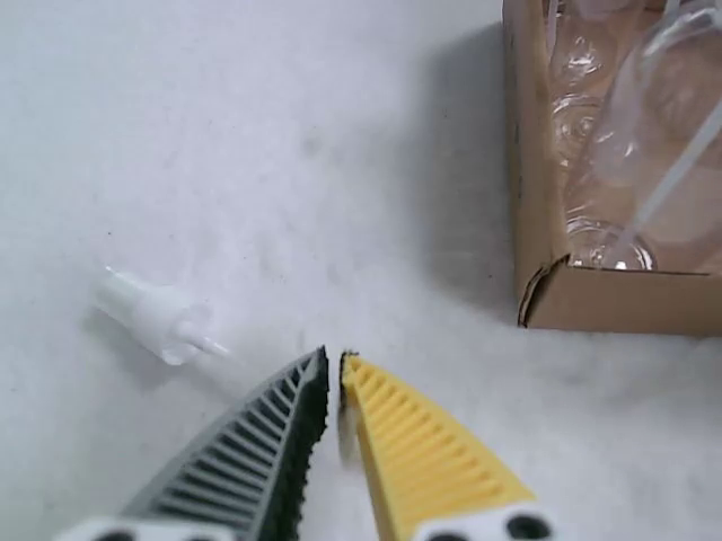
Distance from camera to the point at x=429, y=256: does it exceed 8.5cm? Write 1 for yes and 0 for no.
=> 1
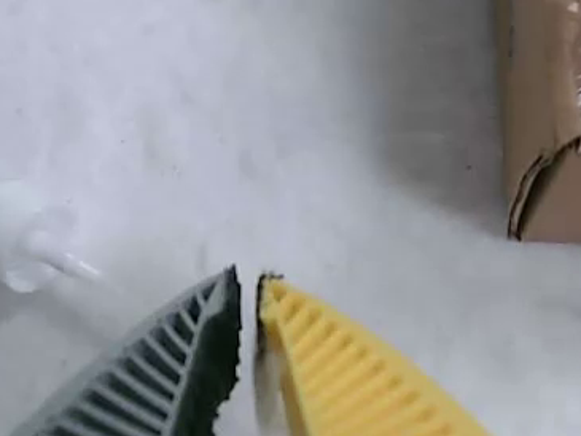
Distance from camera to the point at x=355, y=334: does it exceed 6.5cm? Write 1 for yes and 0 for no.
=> 1
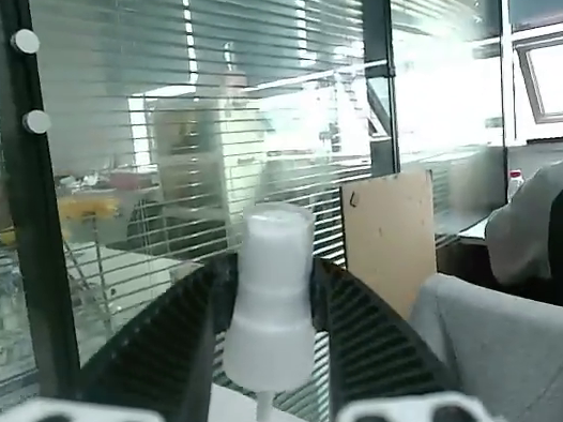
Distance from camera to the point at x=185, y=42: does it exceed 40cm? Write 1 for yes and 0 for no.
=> 1
